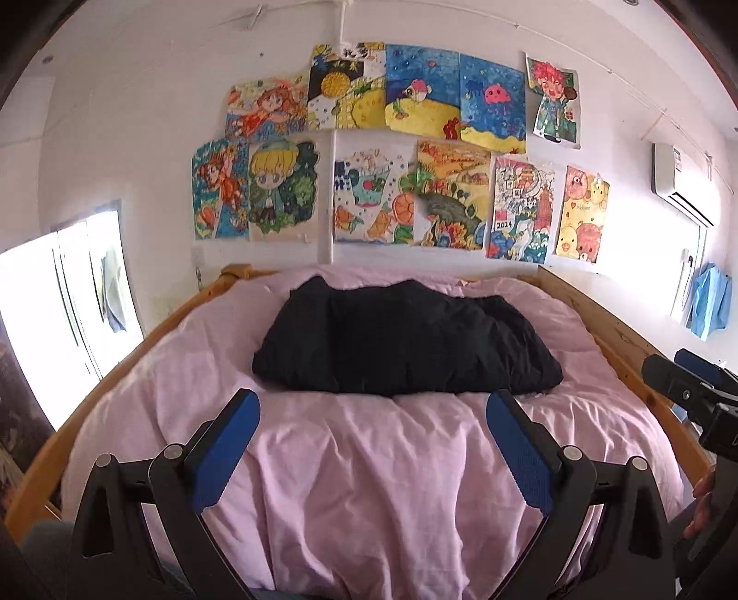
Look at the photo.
Depth ordering question: the spot at [415, 86] in front of the spot at [375, 551] relative to the camera? Reply YES or NO.
NO.
At which pixel can you see the black garment, and how far away, in millimetres?
[406, 342], 481 mm
Where in the image do you see the pink bed cover, and how far from the camera (in millimetres)?
[369, 462], 311 mm
